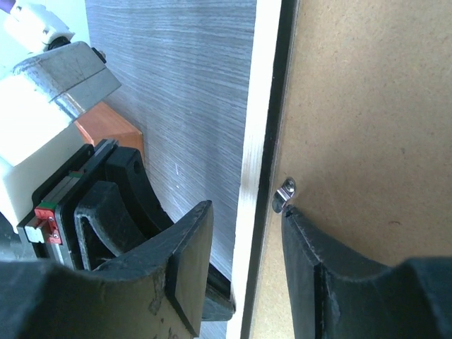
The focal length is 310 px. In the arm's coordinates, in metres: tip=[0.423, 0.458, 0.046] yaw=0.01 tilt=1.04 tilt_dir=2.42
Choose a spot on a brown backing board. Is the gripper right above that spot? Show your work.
Brown backing board: pixel (417, 155)
Where the gripper would land: (278, 201)
Offset right in the picture ≈ 0.067 m
Offset up in the picture ≈ 0.035 m
Picture right, in the arm's axes = (cos(yaw), sin(yaw)) = (cos(0.01), sin(0.01)) = (1.000, 0.010)
Picture up, in the arm's axes = (-sin(yaw), cos(yaw)) = (-0.010, 1.000)
Move = offset right × picture right + offset up × picture up = 0.067 × (1.000, 0.010) + 0.035 × (-0.010, 1.000) = (0.067, 0.036) m
Goal = tip + move = (0.423, 0.458) + (0.067, 0.036) = (0.490, 0.494) m
Length of the move = √(0.067² + 0.036²) = 0.076 m
Lined up (within 0.02 m)? 0.076 ≥ 0.02, so no
